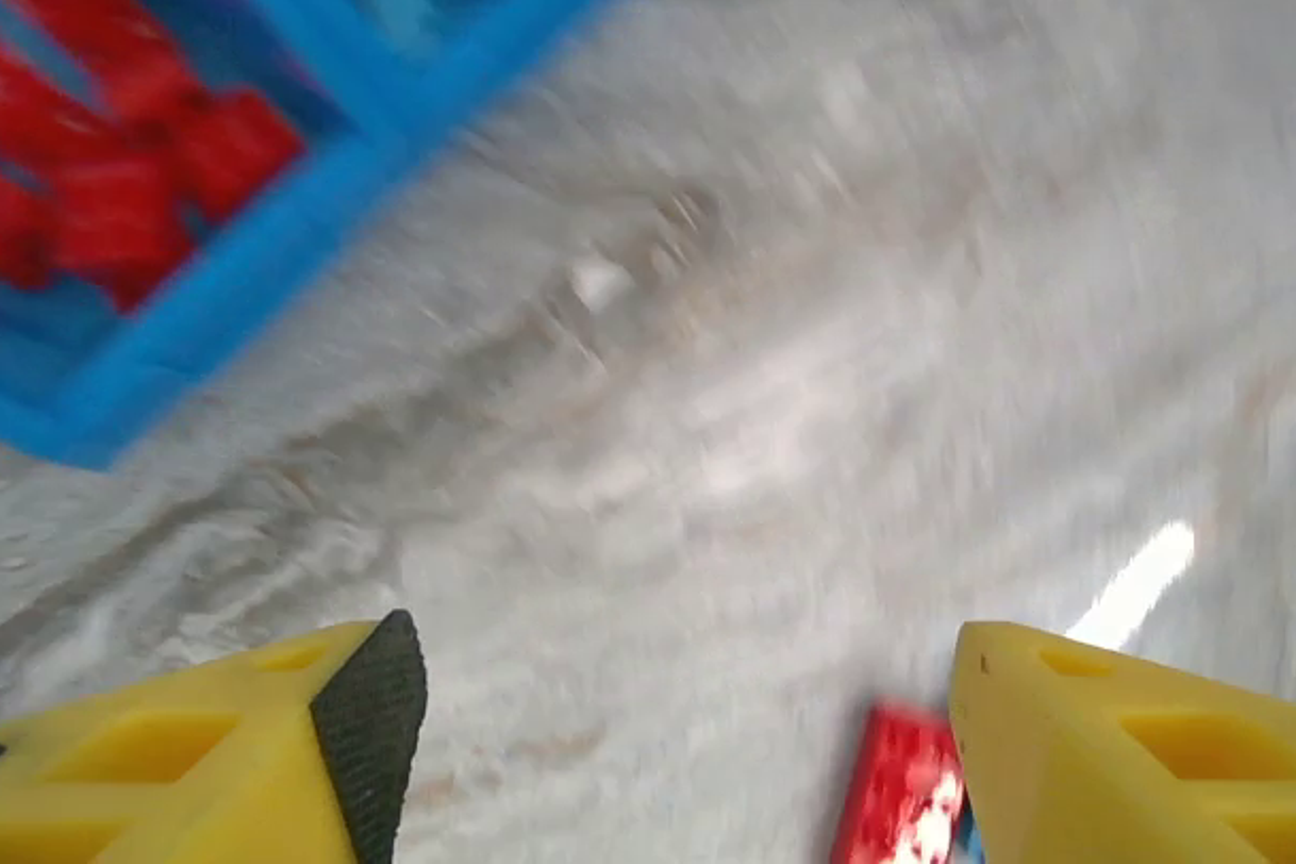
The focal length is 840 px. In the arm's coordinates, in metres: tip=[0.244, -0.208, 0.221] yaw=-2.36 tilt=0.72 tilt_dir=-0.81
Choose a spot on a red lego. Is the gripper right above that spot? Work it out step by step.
Red lego: pixel (15, 216)
Going straight down, the gripper lands at: (673, 616)
Gap right in the picture ≈ -0.231 m
Gap up in the picture ≈ 0.135 m
Picture right, in the arm's axes = (cos(yaw), sin(yaw)) = (cos(-2.36), sin(-2.36)) = (-0.710, -0.704)
Picture up, in the arm's axes = (-sin(yaw), cos(yaw)) = (0.704, -0.710)
Move = gap right × picture right + gap up × picture up = -0.231 × (-0.710, -0.704) + 0.135 × (0.704, -0.710) = (0.259, 0.067) m
Target = tip + move = (0.244, -0.208) + (0.259, 0.067) = (0.503, -0.141) m
Length of the move = √(0.259² + 0.067²) = 0.268 m
Lined up (within 0.02 m)? 0.268 ≥ 0.02, so no
